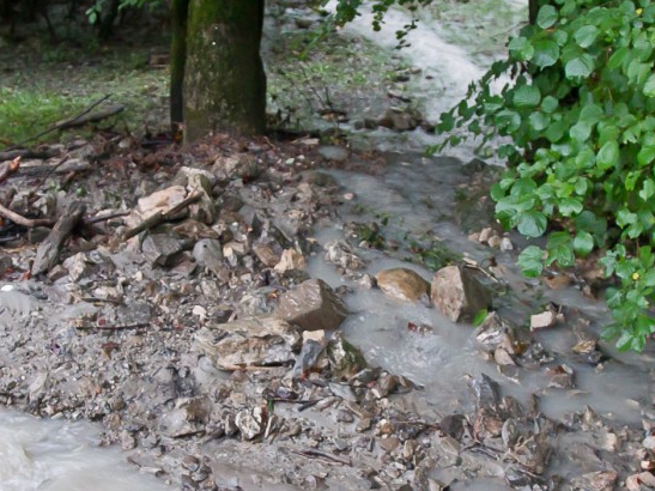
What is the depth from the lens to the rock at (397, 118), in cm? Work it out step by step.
Edge pixels: (379, 116), (418, 126)
Physical span across the view ≈ 34.2 cm
Span in pixels = √((418 - 379)² + (126 - 116)²) = 40 px
Focal length ≈ 920 px
Depth = focal length × physical span / span in pixels = 920 × 34.2 / 40 = 786.6 cm
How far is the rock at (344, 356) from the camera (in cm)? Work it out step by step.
Edge pixels: (333, 333), (359, 373)
Physical span across the view ≈ 23.2 cm
Span in pixels = √((359 - 333)² + (373 - 333)²) = 48 px
Depth = focal length × physical span / span in pixels = 920 × 23.2 / 48 = 444.7 cm
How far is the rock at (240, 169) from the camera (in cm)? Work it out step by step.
Edge pixels: (212, 167), (263, 169)
Physical span across the view ≈ 33.0 cm
Span in pixels = √((263 - 212)² + (169 - 167)²) = 51 px
Depth = focal length × physical span / span in pixels = 920 × 33.0 / 51 = 595.3 cm
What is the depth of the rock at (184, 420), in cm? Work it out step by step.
Edge pixels: (161, 418), (207, 418)
Physical span across the view ≈ 22.1 cm
Span in pixels = 207 - 161 = 46 px
Depth = focal length × physical span / span in pixels = 920 × 22.1 / 46 = 442.0 cm
